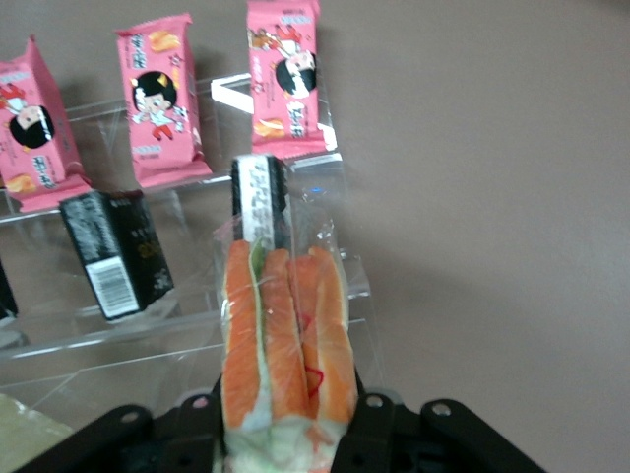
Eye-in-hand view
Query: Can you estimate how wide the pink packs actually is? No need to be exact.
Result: Around 5 cm, I'd say.
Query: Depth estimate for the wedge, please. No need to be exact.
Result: The wedge sits about 12 cm away.
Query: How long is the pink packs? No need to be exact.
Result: I'd put the pink packs at 12 cm.
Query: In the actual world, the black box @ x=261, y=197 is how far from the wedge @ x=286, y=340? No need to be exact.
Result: It comes to 10 cm.
